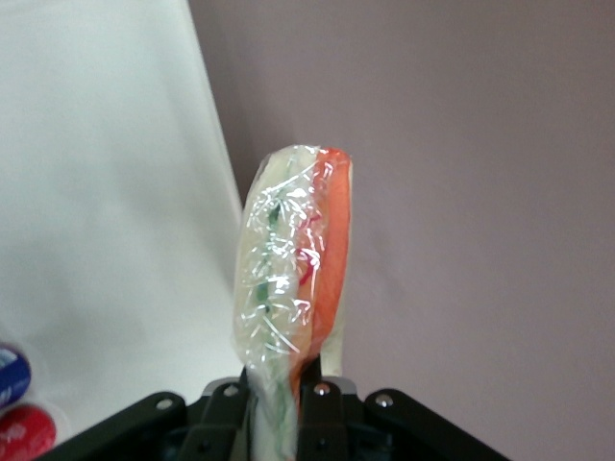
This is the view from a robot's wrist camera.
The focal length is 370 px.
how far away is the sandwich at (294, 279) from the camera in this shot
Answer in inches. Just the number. 5.3
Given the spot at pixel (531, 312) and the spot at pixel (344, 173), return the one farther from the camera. spot at pixel (531, 312)
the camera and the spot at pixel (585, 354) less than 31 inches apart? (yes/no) yes
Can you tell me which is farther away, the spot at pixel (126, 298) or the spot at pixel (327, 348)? spot at pixel (126, 298)
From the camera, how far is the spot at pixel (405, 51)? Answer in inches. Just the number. 12.0
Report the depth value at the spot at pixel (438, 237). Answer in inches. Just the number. 12.5
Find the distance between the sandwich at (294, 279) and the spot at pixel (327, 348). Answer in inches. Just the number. 1.3
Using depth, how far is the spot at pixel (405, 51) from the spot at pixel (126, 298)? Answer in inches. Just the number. 12.3
